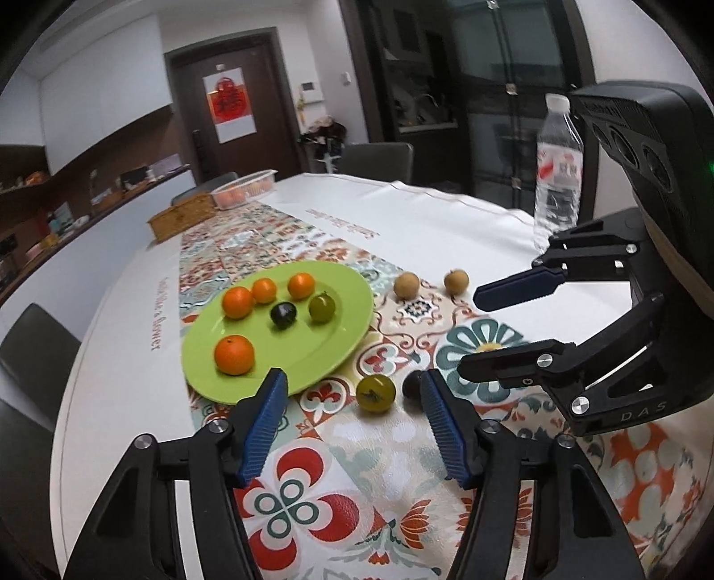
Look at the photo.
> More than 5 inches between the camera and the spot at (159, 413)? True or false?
true
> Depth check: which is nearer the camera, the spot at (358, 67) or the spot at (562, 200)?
the spot at (562, 200)
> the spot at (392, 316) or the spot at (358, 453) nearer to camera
the spot at (358, 453)
